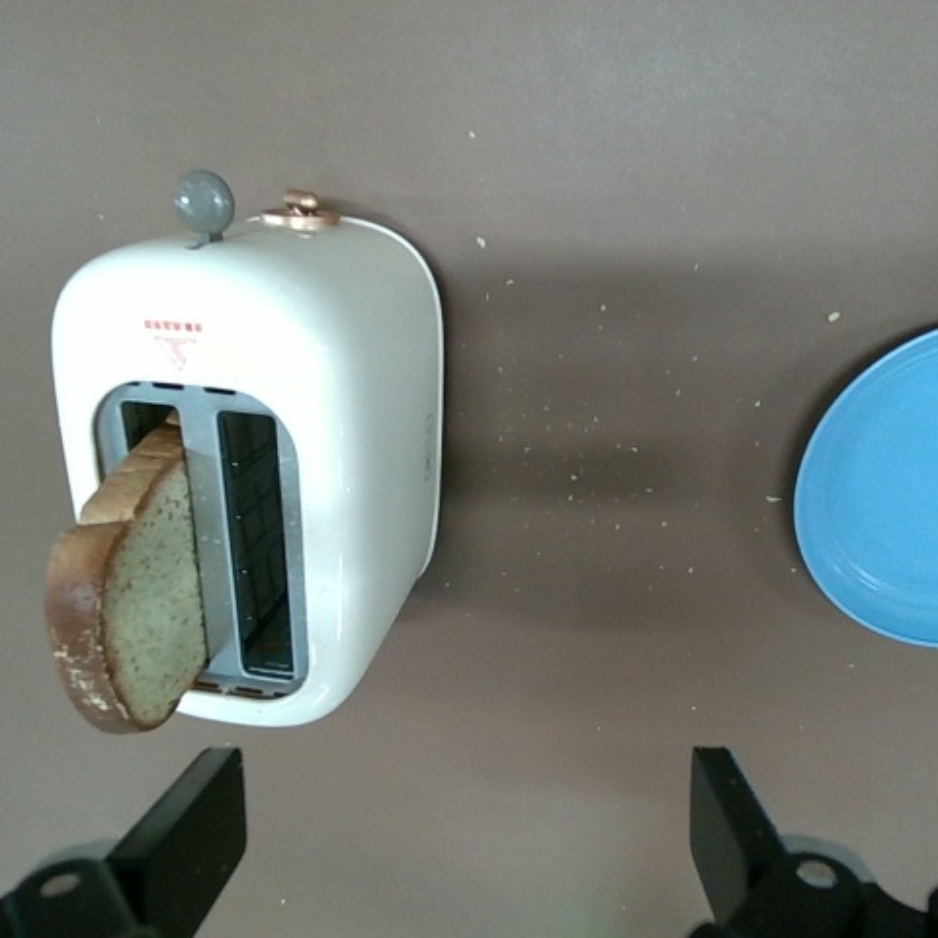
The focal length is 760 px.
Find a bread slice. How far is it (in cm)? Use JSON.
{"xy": [124, 571], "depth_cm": 27.1}
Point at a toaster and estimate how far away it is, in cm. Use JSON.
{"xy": [284, 331], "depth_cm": 28.3}
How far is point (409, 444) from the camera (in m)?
0.380
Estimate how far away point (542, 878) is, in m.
0.597
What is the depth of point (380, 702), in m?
0.550
